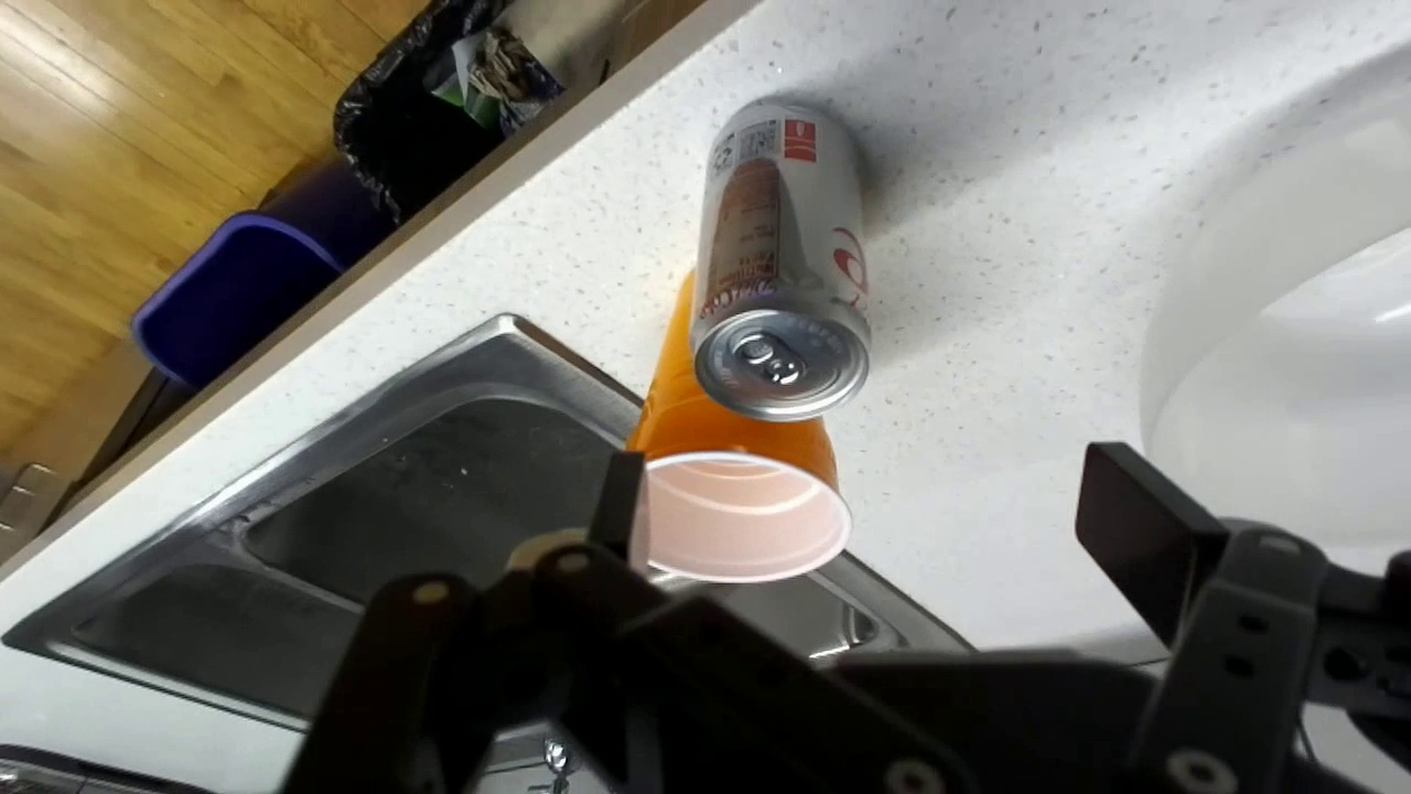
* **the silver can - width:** 53 millimetres
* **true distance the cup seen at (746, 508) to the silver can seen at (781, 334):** 117 millimetres
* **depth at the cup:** 336 millimetres
